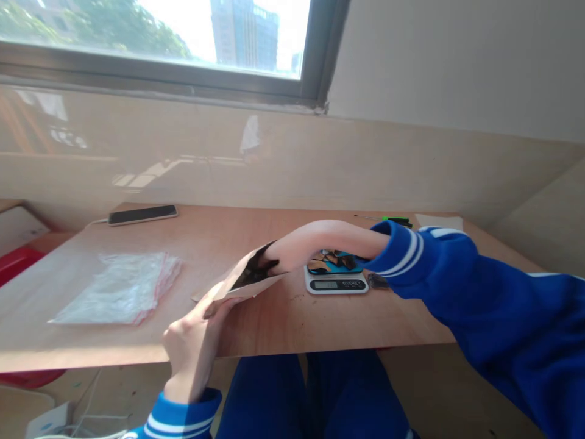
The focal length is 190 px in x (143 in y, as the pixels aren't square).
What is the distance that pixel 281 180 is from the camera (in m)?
0.668

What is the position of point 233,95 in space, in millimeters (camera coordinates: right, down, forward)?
(-133, -375, 451)

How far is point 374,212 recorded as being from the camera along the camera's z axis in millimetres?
672

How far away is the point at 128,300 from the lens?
346mm

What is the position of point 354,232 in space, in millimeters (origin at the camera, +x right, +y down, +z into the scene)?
(59, 17, 184)

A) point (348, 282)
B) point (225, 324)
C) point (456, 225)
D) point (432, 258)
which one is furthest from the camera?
point (456, 225)

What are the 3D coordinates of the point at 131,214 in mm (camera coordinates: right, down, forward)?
(-467, -19, 584)

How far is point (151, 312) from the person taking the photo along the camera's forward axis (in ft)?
1.101

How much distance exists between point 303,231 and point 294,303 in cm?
27.1

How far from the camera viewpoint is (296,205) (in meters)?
0.663

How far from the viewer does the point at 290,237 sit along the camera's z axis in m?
0.215

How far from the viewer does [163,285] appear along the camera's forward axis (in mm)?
381

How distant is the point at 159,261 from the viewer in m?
0.427

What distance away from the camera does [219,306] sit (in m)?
0.305

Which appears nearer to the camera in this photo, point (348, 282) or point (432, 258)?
point (432, 258)

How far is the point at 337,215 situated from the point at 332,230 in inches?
19.96

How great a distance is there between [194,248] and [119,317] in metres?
0.207

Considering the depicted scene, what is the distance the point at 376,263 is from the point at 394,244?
0.027m

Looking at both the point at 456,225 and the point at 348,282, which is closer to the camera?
the point at 348,282

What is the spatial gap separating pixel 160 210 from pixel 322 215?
51.9cm

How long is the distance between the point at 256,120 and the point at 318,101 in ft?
2.772

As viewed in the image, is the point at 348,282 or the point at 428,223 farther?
the point at 428,223

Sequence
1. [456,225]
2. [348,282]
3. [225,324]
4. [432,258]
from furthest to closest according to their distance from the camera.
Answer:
[456,225], [348,282], [225,324], [432,258]
